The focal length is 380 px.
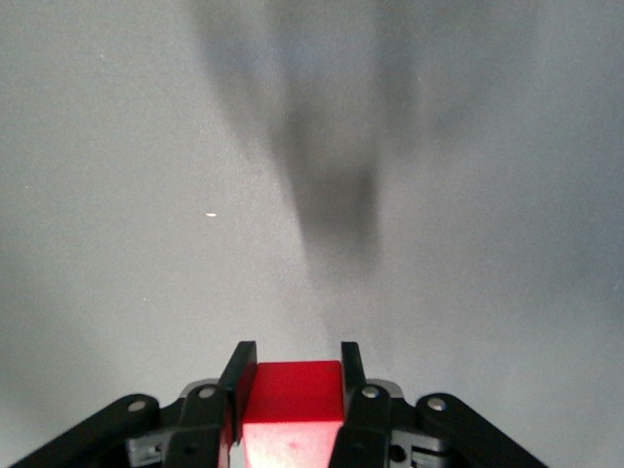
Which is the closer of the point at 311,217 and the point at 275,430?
the point at 275,430

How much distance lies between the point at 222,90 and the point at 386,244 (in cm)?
11.9

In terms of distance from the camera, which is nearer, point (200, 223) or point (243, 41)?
point (243, 41)

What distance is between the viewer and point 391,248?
22.0 cm

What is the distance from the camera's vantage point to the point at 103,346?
0.269 meters

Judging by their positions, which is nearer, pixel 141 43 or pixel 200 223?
pixel 141 43

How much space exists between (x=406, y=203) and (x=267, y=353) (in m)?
0.149

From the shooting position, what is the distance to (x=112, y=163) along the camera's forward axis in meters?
0.190

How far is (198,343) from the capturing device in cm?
26.6

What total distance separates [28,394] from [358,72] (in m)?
0.346

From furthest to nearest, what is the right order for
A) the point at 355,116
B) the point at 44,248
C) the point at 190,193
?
the point at 44,248, the point at 190,193, the point at 355,116

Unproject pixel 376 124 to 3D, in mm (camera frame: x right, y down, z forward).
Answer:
(29, -53, 179)

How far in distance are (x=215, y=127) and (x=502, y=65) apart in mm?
132

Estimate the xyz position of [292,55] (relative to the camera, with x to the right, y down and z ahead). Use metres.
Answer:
(-0.009, -0.078, 0.162)

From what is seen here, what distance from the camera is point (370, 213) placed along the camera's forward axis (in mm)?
206

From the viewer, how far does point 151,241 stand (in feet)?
0.713

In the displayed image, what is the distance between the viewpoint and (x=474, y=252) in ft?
0.726

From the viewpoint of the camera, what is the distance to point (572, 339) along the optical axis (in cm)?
26.5

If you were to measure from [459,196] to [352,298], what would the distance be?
0.091m

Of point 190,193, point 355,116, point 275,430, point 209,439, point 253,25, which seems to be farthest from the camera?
point 190,193

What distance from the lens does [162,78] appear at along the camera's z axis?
0.167 m

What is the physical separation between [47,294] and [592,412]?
430 millimetres

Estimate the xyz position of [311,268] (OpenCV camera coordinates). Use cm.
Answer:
(-0.2, 2.0, 22.8)
